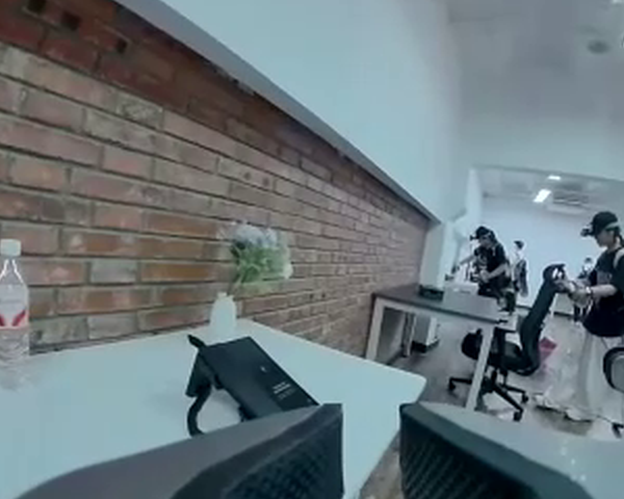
Operator: Check which of pixel (96, 287) and pixel (527, 115) is farther from the camera.
Robot: Pixel (527, 115).
Operator: Check which of pixel (610, 144) and pixel (188, 350) is farther from the camera.
Robot: Pixel (610, 144).
Operator: Check which of pixel (487, 339) and pixel (385, 335) is farther from the camera.
Robot: Pixel (385, 335).
Operator: Estimate depth: pixel (365, 260). Round it.
Robot: 187 centimetres.
Operator: How much distance lies between pixel (385, 335) and pixel (487, 339), point to point? Round it.
Robot: 92 centimetres.
